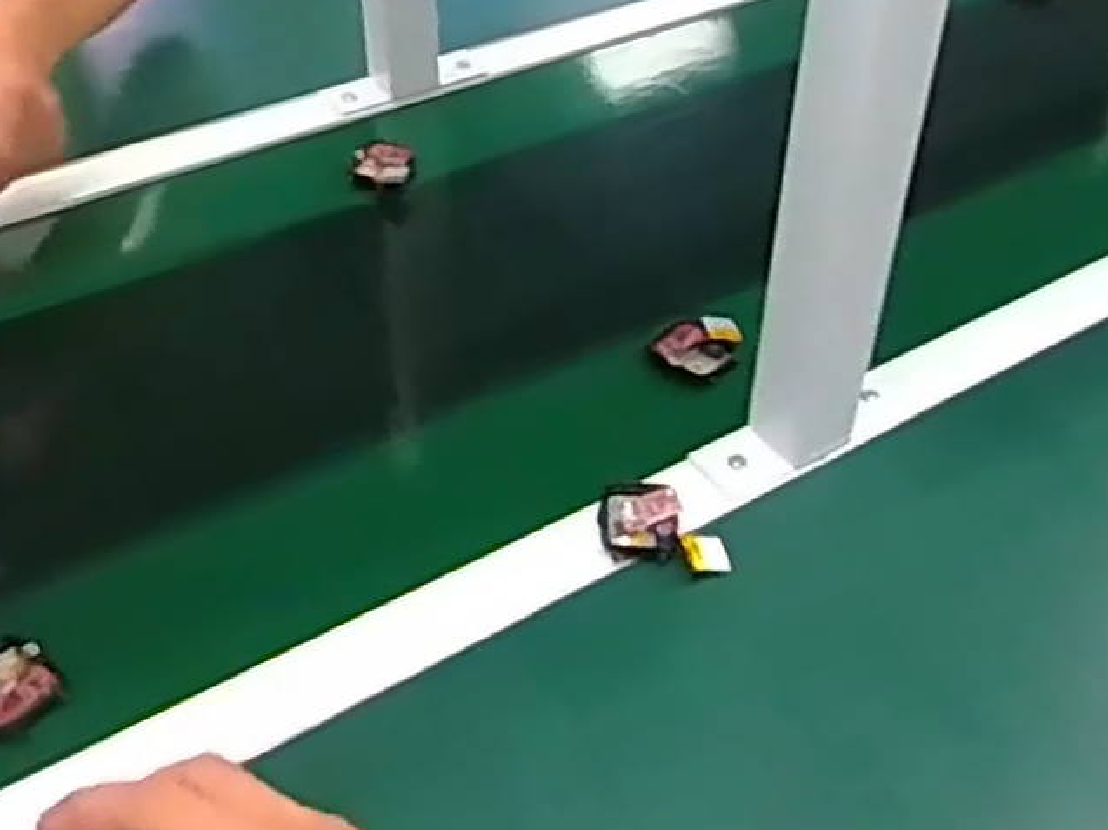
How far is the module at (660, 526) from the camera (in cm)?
63.0
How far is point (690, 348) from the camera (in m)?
0.73
